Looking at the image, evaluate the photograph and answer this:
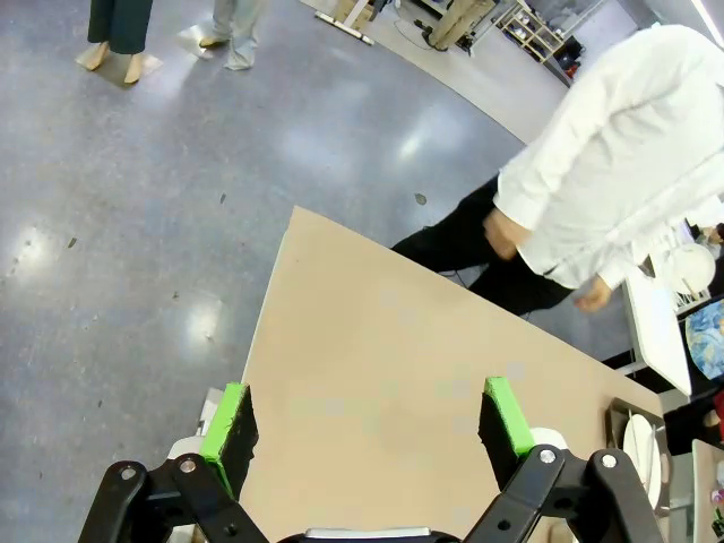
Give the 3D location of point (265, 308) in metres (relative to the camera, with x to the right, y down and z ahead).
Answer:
(-0.108, 0.034, 0.454)

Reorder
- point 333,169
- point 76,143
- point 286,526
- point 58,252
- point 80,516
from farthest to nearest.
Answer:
point 333,169 > point 76,143 > point 58,252 > point 80,516 > point 286,526

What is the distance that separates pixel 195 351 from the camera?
117.9 cm

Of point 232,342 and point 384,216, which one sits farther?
point 384,216

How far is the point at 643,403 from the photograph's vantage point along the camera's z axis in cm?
87.7

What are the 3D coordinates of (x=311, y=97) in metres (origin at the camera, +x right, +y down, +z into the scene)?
(-0.262, -0.957, 2.026)

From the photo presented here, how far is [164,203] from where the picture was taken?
1327mm

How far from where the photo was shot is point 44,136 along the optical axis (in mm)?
1152

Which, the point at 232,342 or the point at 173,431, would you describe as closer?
the point at 173,431

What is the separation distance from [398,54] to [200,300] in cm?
256.4

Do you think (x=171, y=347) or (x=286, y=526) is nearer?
(x=286, y=526)

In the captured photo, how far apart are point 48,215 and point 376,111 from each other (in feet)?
6.05

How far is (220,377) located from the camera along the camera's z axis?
118.6 cm

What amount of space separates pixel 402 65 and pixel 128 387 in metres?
2.79

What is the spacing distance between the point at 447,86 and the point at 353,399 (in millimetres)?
3189

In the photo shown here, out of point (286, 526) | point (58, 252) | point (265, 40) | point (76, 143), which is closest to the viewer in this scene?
point (286, 526)

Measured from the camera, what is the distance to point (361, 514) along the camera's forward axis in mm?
399

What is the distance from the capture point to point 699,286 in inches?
53.03

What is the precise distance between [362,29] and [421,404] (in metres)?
3.04

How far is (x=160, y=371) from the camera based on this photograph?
109.2cm

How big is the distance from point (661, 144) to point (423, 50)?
10.556ft

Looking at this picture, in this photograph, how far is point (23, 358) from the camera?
0.87 meters

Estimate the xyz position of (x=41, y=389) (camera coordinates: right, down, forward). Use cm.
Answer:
(-89.4, 31.2, 86.9)
